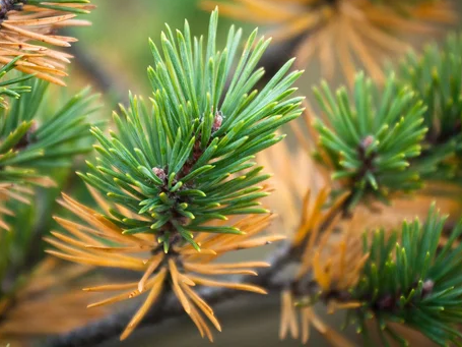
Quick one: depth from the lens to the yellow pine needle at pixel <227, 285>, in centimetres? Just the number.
40.8
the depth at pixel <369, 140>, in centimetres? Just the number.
45.1
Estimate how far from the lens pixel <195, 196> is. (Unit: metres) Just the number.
0.388
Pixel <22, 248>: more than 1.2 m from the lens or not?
no
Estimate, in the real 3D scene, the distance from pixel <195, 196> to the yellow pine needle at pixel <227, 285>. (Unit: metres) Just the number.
0.050
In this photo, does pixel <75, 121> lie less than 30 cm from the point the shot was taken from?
no
